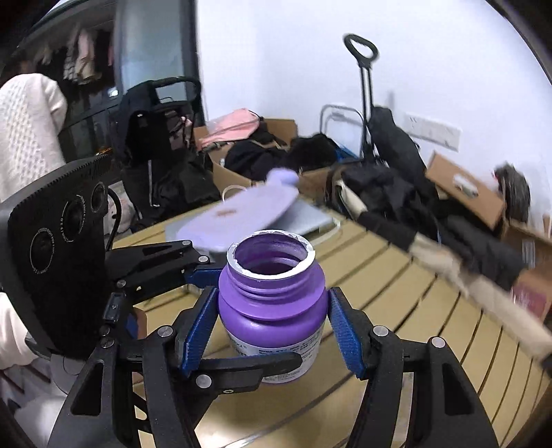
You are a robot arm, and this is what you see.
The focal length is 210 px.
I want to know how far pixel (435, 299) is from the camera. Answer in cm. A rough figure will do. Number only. 25
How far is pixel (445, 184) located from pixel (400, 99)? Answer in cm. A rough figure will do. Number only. 51
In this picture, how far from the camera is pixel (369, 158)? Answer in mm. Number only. 602
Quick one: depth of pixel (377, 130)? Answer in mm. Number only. 580
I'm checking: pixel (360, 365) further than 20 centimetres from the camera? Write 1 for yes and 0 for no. 0
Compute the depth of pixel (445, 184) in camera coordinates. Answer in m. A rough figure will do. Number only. 0.34
